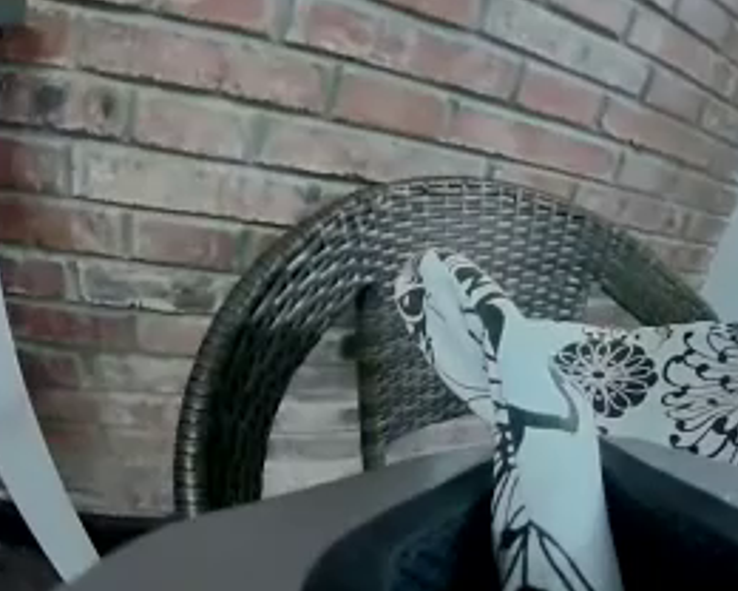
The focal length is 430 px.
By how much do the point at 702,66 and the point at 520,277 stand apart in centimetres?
39.9

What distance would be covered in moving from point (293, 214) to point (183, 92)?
157 millimetres

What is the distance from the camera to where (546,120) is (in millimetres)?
433

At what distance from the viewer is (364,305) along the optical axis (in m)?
0.391

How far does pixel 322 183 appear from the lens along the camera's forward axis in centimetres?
45.1

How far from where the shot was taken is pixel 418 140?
0.435 metres

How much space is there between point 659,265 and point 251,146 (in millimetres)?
468

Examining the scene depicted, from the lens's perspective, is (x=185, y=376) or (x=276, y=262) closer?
(x=276, y=262)

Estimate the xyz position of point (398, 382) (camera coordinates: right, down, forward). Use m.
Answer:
(0.026, 0.083, 0.428)

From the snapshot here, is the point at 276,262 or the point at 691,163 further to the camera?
the point at 691,163

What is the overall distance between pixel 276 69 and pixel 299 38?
0.115ft

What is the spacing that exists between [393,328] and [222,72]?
0.279m

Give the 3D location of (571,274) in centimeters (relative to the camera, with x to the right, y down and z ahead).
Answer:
(22.6, -2.0, 45.5)

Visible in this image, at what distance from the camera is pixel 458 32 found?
0.378 m

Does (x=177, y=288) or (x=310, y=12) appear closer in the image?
(x=310, y=12)

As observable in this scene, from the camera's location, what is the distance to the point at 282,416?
23.70 inches

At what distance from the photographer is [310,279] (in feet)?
1.104

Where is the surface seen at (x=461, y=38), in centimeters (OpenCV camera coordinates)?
(7.4, -25.6, 38.2)

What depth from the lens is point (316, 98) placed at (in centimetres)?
40.6

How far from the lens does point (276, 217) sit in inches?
18.29

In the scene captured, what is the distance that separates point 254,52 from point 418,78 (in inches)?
6.19
